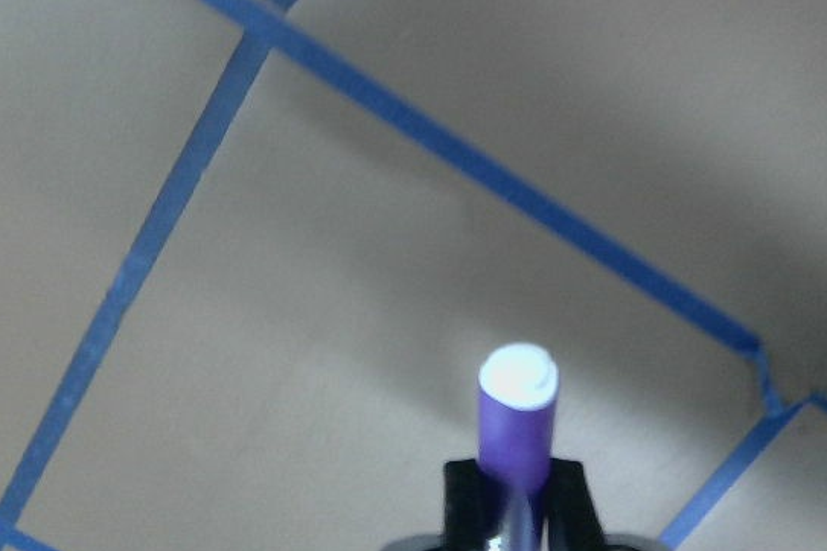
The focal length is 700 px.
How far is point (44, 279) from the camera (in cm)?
28.2
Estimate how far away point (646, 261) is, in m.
0.273
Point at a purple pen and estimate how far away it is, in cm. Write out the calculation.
Position in the image: (517, 378)
Edges: (486, 474), (547, 475)
Apparent span = sqrt((547 - 486)**2 + (475 - 474)**2) = 61 px
Actual span ~ 1.3 cm
Depth = focal length * actual span / apparent span = 700 * 1.3 / 61 = 14.9 cm
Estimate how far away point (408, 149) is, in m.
0.264
